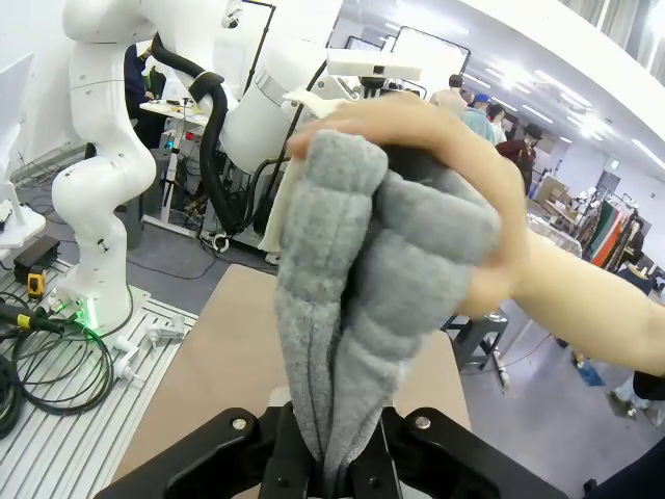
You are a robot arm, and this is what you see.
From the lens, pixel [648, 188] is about 466cm away.
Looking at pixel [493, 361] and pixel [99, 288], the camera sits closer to pixel [99, 288].
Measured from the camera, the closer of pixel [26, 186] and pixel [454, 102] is pixel [26, 186].
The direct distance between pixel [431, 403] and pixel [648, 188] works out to 668cm.
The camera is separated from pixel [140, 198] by 208cm.
